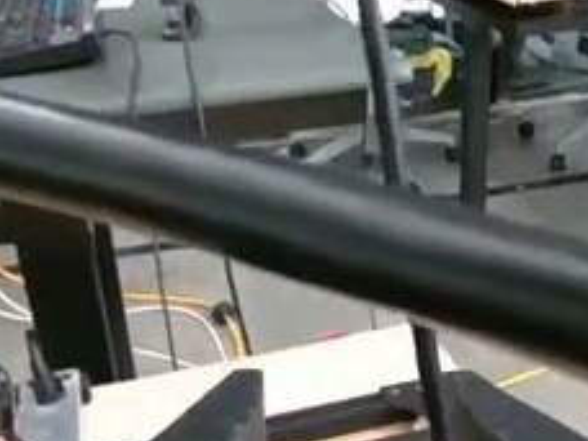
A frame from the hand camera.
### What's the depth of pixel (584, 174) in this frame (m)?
3.11

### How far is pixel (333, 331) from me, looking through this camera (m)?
2.24

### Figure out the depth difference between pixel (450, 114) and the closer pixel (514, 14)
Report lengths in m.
1.31

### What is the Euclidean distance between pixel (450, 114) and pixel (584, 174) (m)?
0.55

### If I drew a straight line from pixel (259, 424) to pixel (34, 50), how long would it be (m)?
0.86

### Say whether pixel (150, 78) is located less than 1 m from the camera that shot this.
yep

